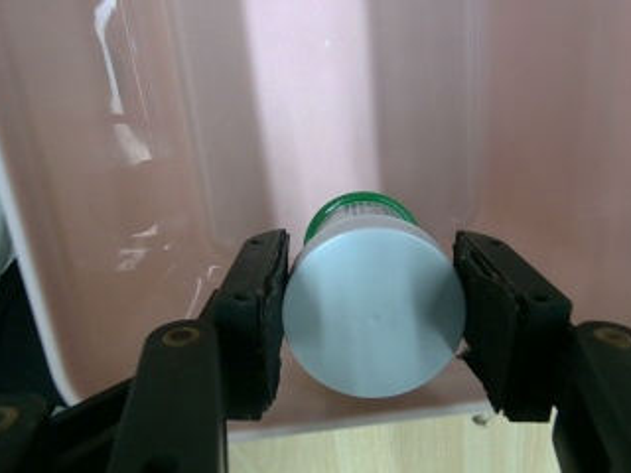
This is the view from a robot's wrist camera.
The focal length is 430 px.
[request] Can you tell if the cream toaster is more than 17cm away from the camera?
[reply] not found
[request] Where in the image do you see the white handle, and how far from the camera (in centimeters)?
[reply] not found
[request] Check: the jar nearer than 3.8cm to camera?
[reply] no
